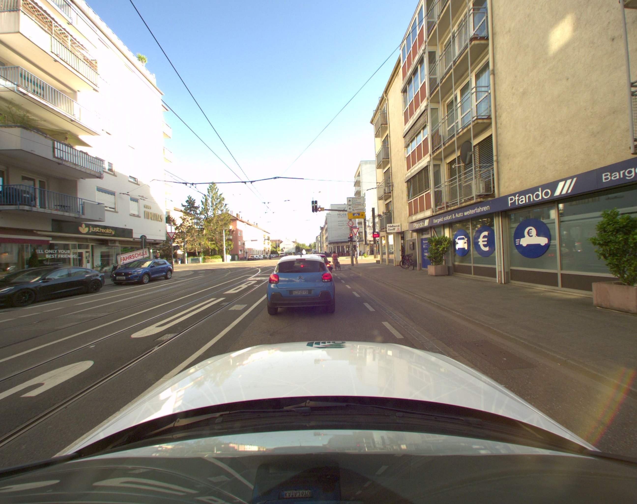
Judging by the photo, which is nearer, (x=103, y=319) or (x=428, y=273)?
(x=103, y=319)

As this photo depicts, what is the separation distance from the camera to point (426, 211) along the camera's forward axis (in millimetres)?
12255

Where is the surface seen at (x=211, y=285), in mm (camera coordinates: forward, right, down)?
(12063, -5629, 1748)

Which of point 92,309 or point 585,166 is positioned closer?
point 585,166

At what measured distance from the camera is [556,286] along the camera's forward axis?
6533mm

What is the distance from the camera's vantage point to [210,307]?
6921mm

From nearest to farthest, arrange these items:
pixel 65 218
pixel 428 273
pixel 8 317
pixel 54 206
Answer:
pixel 8 317
pixel 428 273
pixel 65 218
pixel 54 206

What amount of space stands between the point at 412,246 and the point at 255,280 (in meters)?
10.2

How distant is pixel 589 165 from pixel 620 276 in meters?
2.73

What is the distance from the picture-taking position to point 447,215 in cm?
1058

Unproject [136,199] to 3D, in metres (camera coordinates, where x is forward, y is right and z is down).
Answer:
(20.35, -15.96, -4.30)

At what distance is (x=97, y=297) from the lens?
10.4 meters

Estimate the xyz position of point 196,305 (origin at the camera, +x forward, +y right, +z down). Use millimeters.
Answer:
(7281, -3847, 1656)

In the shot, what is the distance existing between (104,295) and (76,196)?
917 centimetres

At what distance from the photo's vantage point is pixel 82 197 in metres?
15.6

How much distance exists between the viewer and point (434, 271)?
11.3 metres

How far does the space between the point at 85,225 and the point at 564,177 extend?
23.9 meters

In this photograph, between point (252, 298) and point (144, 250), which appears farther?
point (144, 250)

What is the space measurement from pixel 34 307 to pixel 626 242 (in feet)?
55.2

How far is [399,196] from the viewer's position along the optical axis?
1762 cm

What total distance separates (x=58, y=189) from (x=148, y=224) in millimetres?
6778

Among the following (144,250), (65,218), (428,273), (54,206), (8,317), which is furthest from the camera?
(144,250)

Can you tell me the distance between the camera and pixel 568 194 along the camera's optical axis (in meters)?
5.63
